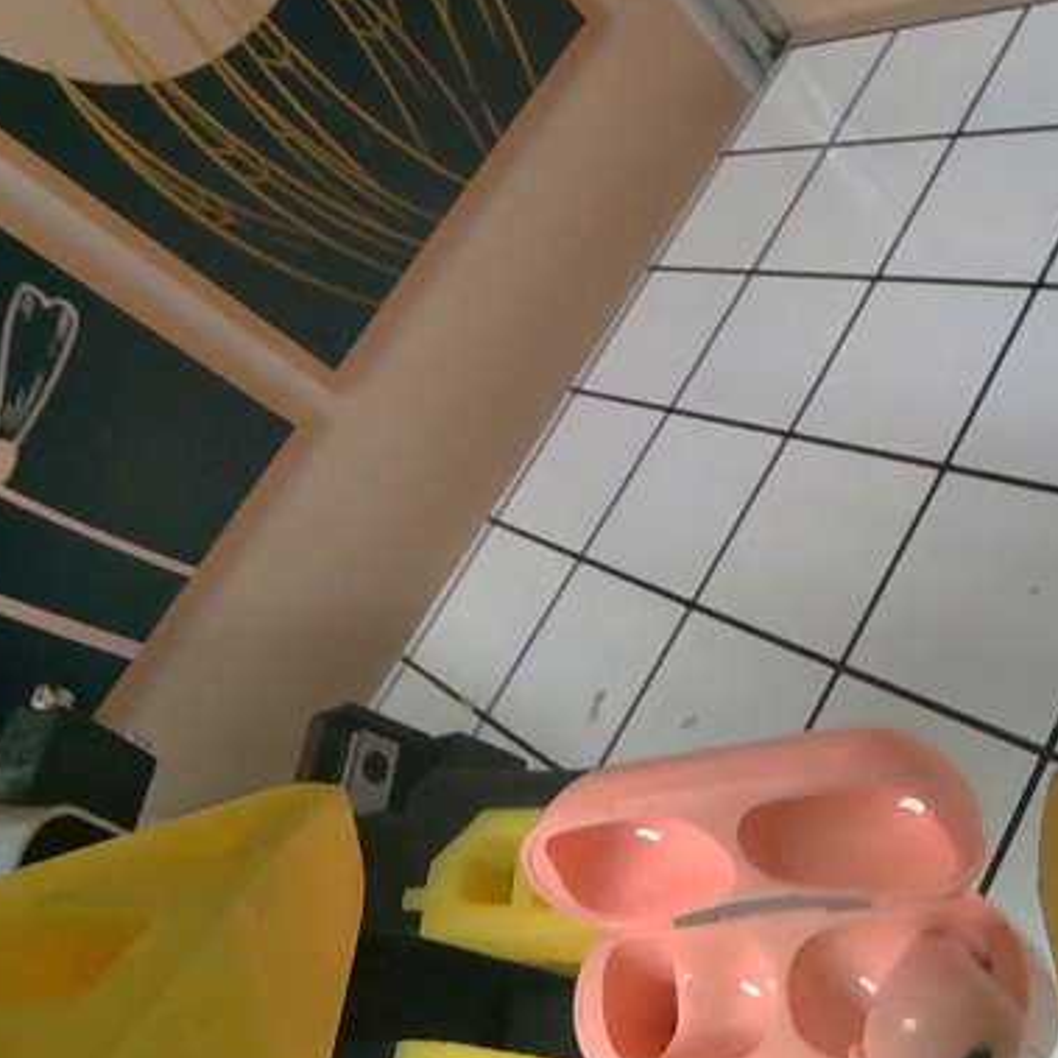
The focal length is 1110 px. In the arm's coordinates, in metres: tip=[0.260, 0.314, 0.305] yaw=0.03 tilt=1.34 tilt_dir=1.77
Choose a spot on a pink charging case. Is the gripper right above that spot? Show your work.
Pink charging case: at (785, 905)
Spot straight below the gripper: (966, 1003)
Error right in the picture: about -0.020 m
Error up in the picture: about 0.015 m
Picture right, in the arm's axes = (cos(yaw), sin(yaw)) = (cos(0.03), sin(0.03)) = (1.000, 0.030)
Picture up, in the arm's axes = (-sin(yaw), cos(yaw)) = (-0.030, 1.000)
Move = error right * picture right + error up * picture up = -0.020 * (1.000, 0.030) + 0.015 * (-0.030, 1.000) = (-0.020, 0.014) m
Goal = tip + move = (0.260, 0.314) + (-0.020, 0.014) = (0.240, 0.328) m
Length of the move = sqrt((-0.020)^2 + 0.014^2) = 0.024 m
Lined up (within 0.02 m)? 0.024 >= 0.02, so no
